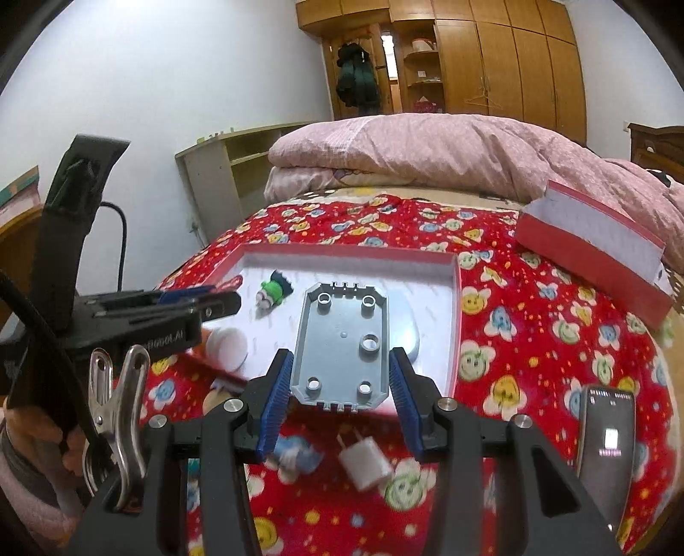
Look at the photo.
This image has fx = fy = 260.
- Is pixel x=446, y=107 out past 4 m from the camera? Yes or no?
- no
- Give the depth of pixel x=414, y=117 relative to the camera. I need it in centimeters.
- Maybe 69.4 cm.
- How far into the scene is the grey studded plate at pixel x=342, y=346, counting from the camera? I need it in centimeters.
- The grey studded plate at pixel x=342, y=346 sits about 12.8 cm away.
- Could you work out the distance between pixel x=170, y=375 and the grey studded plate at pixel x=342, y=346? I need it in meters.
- Straight line: 0.225 m.
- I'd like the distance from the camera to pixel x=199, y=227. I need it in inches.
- Pixel x=199, y=227 sits about 57.1 in away.
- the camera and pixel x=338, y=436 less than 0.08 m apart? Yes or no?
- no
